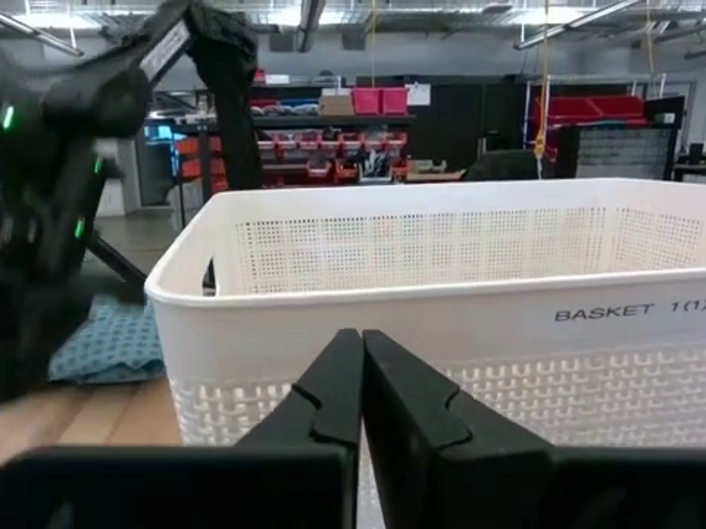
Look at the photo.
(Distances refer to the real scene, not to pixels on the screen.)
The Euclidean distance from the spot at (399,53) to the spot at (87,312) measures 4.973 meters.
Comparing the spot at (540,41) with the spot at (87,312), the nearer to the camera is the spot at (87,312).
Along the camera's viewing axis, the spot at (389,362) is 0.084 meters out.
Of the two, the spot at (358,210) and the spot at (399,53), the farther is the spot at (399,53).
The distance separating the spot at (358,210) and the spot at (389,362) is roughly 0.332 meters.
The distance from the camera to the spot at (131,441) is 0.413 meters.
Along the camera's viewing axis, the spot at (128,71) is 0.416 meters out.
